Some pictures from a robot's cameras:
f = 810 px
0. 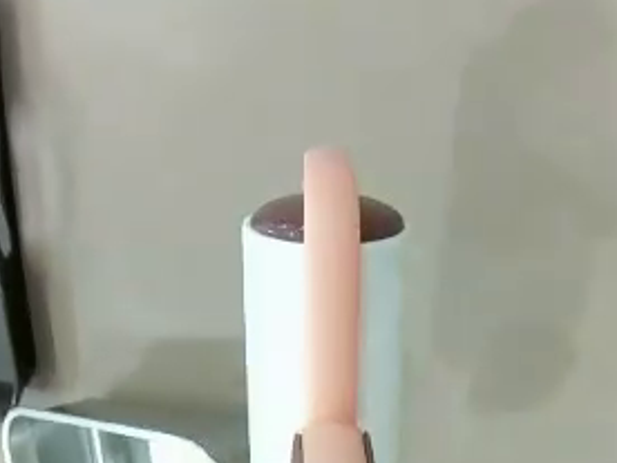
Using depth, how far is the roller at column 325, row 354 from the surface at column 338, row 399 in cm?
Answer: 1.0 cm.
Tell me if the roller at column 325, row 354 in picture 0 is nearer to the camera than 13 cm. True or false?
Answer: False.
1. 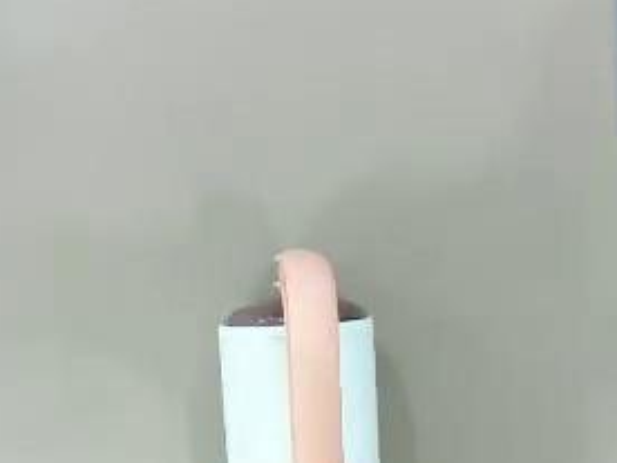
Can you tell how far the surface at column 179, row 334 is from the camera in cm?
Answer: 25.9 cm.
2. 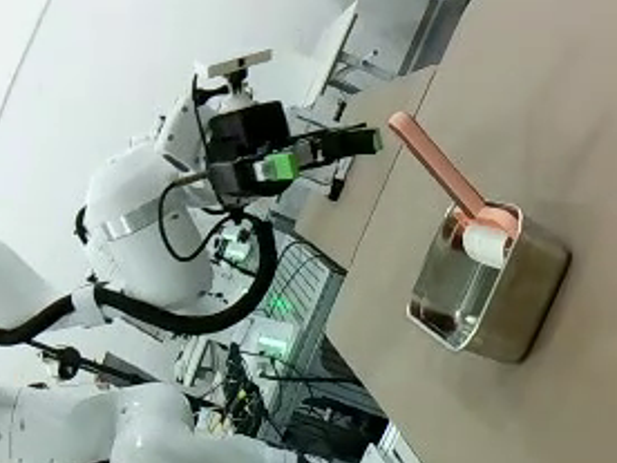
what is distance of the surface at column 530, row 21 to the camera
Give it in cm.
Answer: 94.4 cm.
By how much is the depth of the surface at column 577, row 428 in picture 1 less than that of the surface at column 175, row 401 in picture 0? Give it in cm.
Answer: 15.7 cm.
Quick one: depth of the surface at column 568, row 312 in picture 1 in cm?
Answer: 25.2 cm.
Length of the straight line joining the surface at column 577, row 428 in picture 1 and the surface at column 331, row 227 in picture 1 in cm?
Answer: 10.4 cm.
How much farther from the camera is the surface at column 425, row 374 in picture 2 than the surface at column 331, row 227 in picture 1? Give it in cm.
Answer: 54.7 cm.
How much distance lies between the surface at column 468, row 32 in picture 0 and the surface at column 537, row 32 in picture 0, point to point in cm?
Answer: 2.7 cm.
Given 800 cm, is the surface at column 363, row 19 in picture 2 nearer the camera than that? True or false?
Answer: True.
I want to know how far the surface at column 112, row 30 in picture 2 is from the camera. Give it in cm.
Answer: 404.0 cm.
